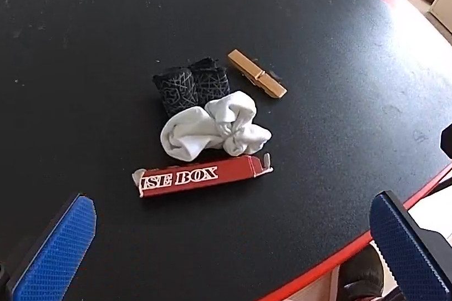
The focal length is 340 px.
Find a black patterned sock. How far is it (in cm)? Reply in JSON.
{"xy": [191, 83], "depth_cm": 24.6}
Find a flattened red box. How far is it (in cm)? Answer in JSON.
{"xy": [198, 177], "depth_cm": 21.9}
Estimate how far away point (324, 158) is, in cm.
26.6
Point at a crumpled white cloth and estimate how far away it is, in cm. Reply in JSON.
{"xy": [214, 130], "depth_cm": 23.1}
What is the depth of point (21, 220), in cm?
18.7
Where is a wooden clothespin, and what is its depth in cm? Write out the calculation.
Position in the image: (257, 73)
Edge pixels: (228, 53), (283, 96)
Apparent size = √((283 − 228)² + (96 − 53)²) = 70 px
Actual size ≈ 6.2 cm
Depth = focal length × actual size / apparent size = 340 × 6.2 / 70 = 30.1 cm
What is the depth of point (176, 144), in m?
0.23
